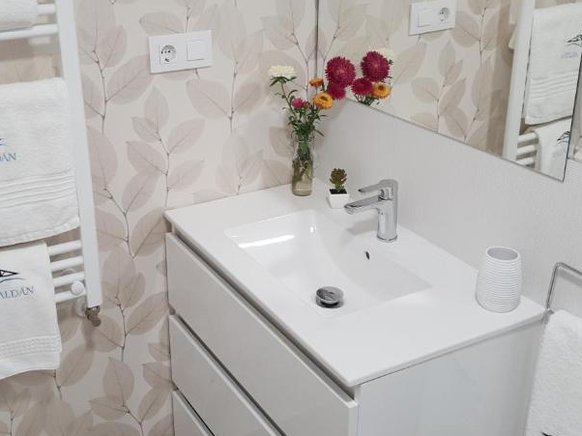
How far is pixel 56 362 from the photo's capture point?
1.75 m

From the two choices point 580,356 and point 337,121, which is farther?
point 337,121

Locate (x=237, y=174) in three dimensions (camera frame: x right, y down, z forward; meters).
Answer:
(-0.15, -0.12, 2.03)

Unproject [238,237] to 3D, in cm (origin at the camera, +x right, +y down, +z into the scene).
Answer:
(-13, 5, 186)

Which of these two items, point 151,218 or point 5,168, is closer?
point 5,168

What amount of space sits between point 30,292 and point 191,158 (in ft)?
1.78

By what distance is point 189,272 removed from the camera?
1.86 m

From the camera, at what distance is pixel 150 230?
76.8 inches

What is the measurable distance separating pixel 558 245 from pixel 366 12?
75 cm

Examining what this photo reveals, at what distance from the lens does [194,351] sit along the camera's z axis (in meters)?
1.95

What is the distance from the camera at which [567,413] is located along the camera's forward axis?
1.44 m

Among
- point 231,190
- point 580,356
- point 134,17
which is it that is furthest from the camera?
point 231,190

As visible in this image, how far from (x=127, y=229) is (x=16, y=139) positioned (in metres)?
0.46

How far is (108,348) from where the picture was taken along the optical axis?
6.58 ft

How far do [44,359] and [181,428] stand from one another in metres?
0.58

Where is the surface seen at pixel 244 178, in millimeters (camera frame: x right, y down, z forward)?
(-130, -110, 2044)

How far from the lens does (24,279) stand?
164 centimetres

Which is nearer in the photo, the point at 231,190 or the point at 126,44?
the point at 126,44

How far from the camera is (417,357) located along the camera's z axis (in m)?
1.38

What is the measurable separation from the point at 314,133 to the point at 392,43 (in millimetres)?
372

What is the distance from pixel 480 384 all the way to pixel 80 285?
92 cm

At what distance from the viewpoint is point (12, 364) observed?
1706 mm

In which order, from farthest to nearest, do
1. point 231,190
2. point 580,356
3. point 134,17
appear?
1. point 231,190
2. point 134,17
3. point 580,356
